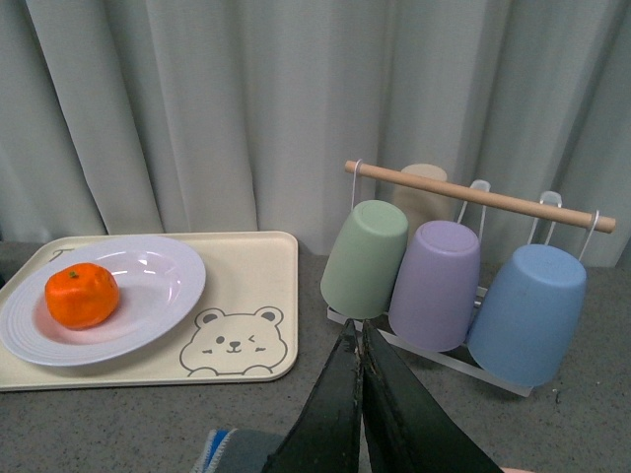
**For this image, determine the depth of the spot at pixel (243, 364).**
0.419m.

**Locate the orange and estimate the distance from the camera (m).**
(82, 294), 0.430m

**Estimate the true distance between the spot at pixel (131, 94) and the spot at pixel (63, 131).**
0.108m.

**What's the camera's distance to the plate?**
0.499m.

